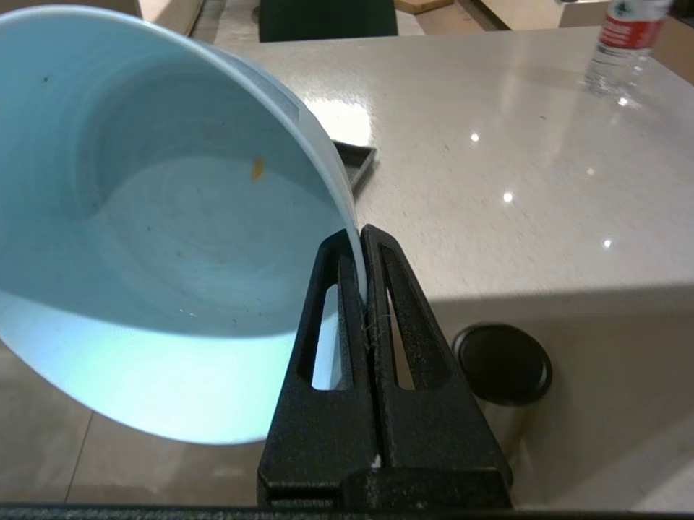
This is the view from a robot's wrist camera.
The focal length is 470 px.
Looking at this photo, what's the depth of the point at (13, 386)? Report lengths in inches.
49.3 in

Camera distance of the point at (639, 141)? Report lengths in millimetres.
571 mm

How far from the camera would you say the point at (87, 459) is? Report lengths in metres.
1.113 m

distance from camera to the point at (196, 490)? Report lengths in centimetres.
107.8 cm

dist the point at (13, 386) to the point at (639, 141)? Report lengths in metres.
1.547 m

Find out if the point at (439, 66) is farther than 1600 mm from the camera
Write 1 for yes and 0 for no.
0

